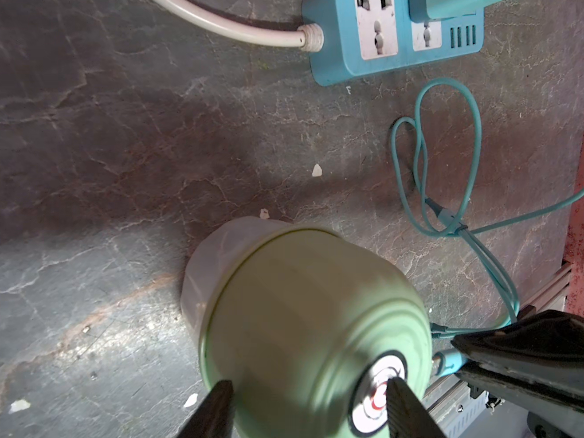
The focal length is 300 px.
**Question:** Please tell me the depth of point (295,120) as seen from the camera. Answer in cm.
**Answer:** Approx. 19.5 cm.

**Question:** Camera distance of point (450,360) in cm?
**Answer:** Approx. 12.7 cm.

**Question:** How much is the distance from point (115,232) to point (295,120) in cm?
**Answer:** Approx. 11.8 cm.

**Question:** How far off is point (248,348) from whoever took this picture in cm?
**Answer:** Approx. 9.4 cm.

